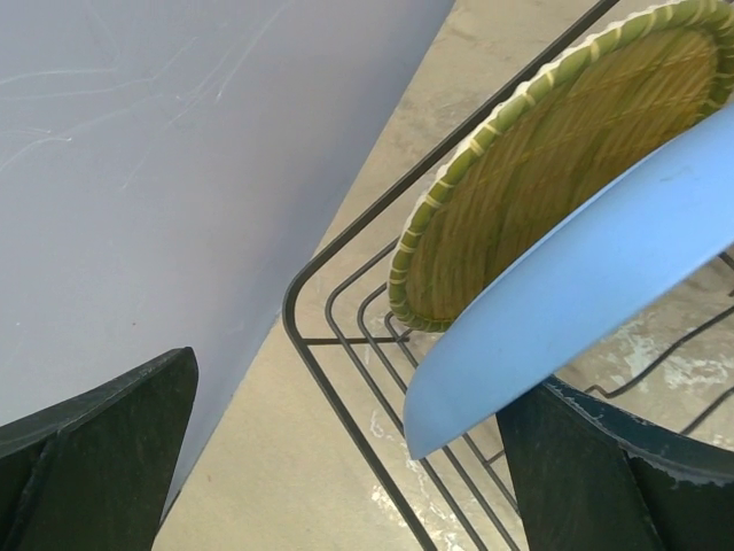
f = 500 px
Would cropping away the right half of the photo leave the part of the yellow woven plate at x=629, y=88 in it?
No.
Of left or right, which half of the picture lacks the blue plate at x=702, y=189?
Left.
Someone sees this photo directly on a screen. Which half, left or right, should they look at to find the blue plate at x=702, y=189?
Right.
